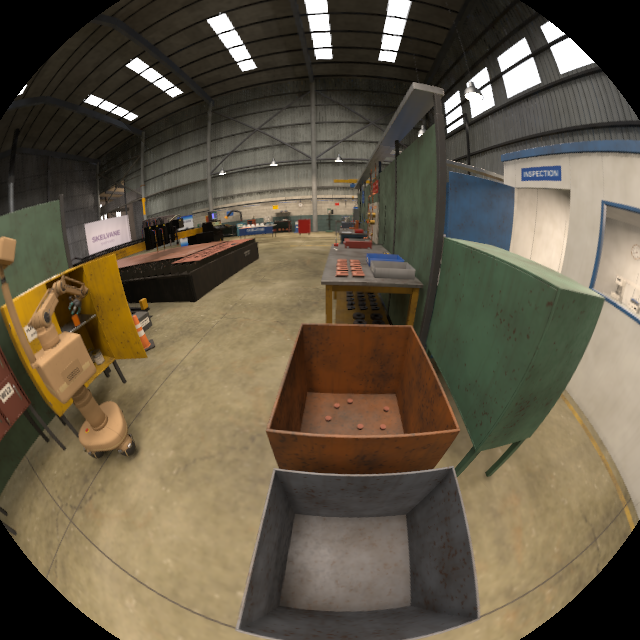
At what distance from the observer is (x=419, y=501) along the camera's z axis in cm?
71.5

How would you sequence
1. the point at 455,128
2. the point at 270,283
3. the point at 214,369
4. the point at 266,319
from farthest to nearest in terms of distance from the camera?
the point at 455,128, the point at 270,283, the point at 266,319, the point at 214,369

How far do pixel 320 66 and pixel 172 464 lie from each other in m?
19.27

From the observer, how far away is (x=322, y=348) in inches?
57.98

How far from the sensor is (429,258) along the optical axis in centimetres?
142.0

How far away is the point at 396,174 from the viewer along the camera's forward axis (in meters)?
2.06

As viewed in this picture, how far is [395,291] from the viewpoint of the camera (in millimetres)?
1601

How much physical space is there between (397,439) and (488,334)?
60.4 centimetres

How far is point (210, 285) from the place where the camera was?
13.764 ft

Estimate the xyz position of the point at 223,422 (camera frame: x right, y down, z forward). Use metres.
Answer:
(-0.731, 0.776, 1.495)

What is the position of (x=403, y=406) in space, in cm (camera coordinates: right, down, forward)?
(55.7, 57.7, 137.1)

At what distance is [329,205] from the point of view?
14.12 meters

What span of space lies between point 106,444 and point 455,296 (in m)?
2.44

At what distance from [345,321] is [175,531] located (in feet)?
7.81

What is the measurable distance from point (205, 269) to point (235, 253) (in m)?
1.43

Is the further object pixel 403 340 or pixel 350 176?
pixel 350 176

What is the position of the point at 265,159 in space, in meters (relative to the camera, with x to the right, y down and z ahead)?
(-3.882, -11.434, 13.072)

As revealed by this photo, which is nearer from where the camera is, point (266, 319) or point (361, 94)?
point (266, 319)

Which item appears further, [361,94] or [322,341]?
[361,94]

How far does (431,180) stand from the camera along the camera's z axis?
1.21 meters

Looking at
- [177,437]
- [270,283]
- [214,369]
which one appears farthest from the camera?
[270,283]

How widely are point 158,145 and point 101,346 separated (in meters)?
22.11

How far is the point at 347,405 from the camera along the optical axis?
153.6 centimetres
